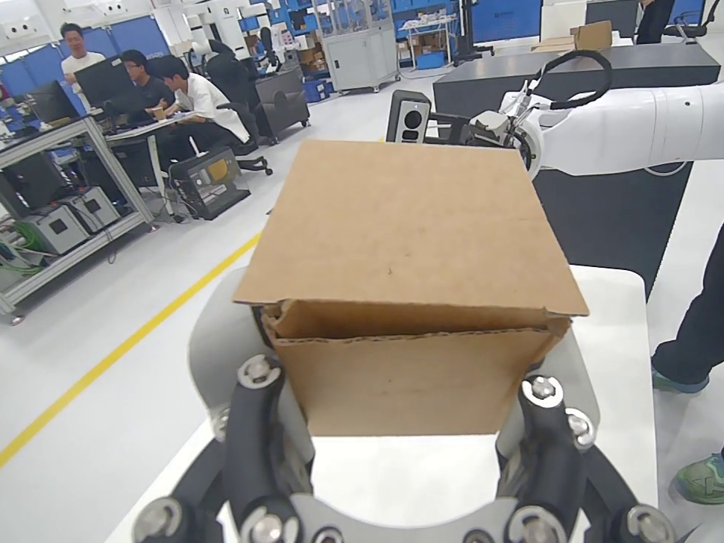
3.4 cm of clearance, enough for the carton?

No

Guess how far the carton is from the lens. Report lengths in cm.

9.5

